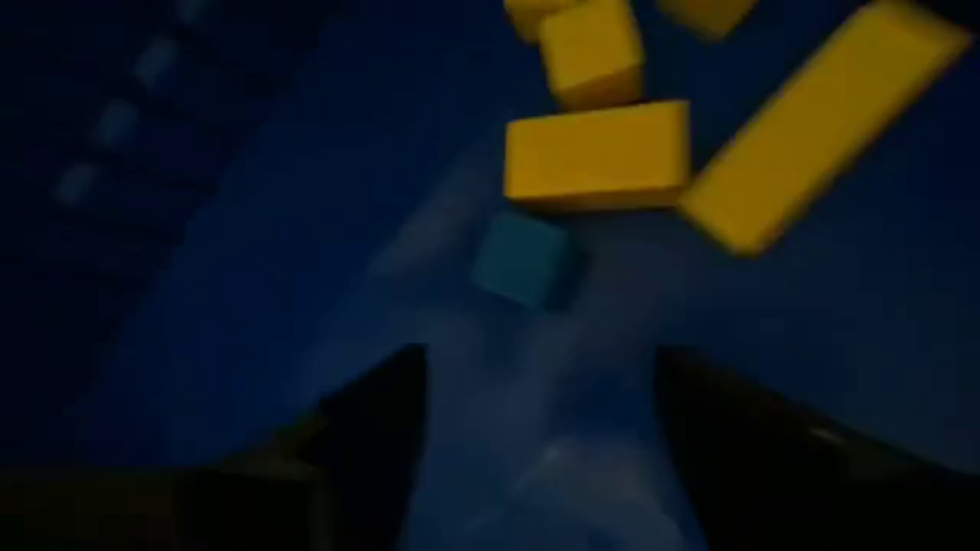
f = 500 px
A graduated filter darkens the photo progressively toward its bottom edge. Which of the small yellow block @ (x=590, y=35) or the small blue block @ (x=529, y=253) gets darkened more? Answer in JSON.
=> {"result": "the small blue block"}
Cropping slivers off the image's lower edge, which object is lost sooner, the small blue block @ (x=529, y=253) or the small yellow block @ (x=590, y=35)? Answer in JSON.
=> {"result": "the small blue block"}
